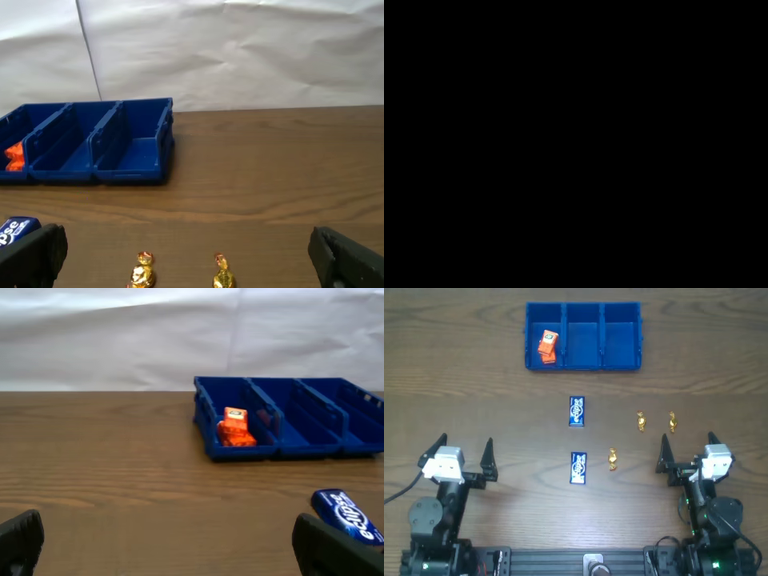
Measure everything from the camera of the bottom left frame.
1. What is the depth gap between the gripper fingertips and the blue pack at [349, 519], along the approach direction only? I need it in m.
~0.151 metres
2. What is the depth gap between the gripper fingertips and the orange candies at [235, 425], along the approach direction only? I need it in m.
~0.300 metres
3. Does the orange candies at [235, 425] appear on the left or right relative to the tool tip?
Right
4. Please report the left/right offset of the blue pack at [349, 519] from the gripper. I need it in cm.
Right: 19.5 centimetres
